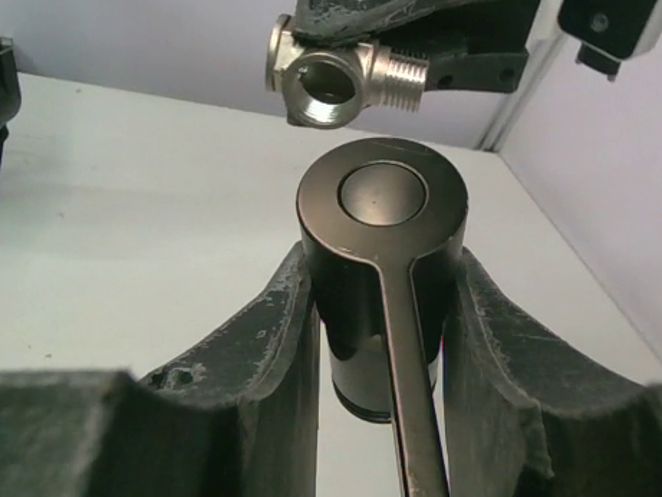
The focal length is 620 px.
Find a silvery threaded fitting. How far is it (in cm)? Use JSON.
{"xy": [332, 81], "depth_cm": 19.1}
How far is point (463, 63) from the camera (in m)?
0.259
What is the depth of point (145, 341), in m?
0.474
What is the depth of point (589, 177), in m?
0.903
